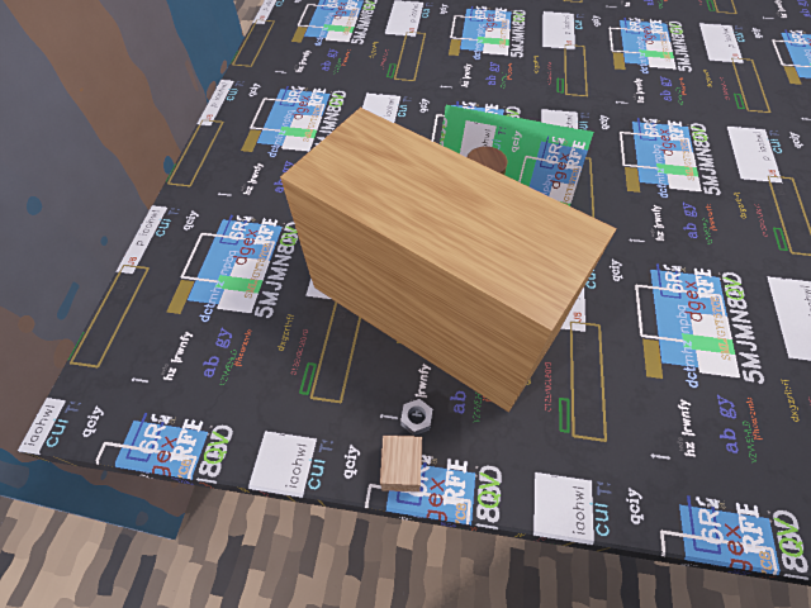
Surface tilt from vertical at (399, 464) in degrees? 90
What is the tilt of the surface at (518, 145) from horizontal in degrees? 62
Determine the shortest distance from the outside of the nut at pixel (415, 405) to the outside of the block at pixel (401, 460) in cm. 0.7
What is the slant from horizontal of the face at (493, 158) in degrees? 0
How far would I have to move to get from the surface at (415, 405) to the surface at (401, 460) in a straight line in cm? 4.1
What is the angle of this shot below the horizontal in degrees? 59
